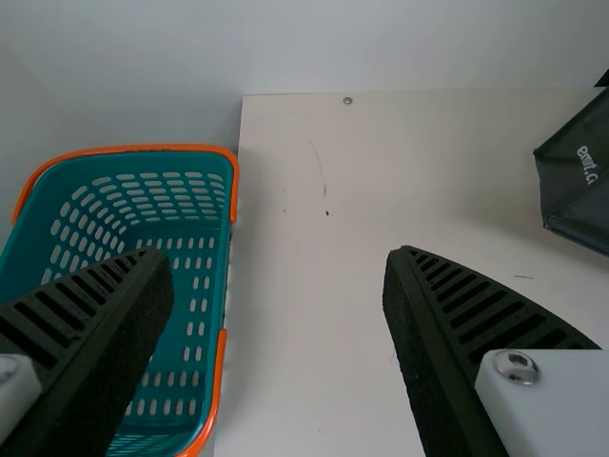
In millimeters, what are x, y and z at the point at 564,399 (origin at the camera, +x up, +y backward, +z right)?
(-29, -60, 43)

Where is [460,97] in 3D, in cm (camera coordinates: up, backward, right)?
(19.9, -58.9, 24.9)

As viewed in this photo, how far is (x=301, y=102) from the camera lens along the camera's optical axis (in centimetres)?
59.2

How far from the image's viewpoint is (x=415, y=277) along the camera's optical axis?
0.336 ft

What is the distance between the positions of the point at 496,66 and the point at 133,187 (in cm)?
58.0

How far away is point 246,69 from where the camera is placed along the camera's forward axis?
0.558 meters

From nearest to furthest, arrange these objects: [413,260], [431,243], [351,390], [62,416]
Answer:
[62,416]
[413,260]
[351,390]
[431,243]

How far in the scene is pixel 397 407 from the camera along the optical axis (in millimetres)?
392

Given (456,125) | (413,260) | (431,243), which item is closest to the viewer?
(413,260)

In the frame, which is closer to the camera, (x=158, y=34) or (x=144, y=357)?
(x=144, y=357)

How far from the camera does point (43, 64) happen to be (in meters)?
0.541

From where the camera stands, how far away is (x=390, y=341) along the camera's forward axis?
42.2 cm

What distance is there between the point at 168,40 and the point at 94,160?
19.6 cm

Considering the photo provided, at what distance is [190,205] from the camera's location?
1.981 ft

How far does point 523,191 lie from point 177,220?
0.537 metres

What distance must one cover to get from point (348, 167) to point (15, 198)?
1.619 ft

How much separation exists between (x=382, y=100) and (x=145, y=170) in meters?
0.378

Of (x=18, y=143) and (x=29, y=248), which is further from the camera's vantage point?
(x=18, y=143)

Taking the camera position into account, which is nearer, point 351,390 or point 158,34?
point 351,390

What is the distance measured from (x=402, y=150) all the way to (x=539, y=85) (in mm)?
263

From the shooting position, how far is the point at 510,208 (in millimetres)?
497

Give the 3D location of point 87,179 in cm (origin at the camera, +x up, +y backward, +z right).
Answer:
(6.2, -52.8, -31.2)

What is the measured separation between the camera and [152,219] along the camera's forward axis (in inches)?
24.68
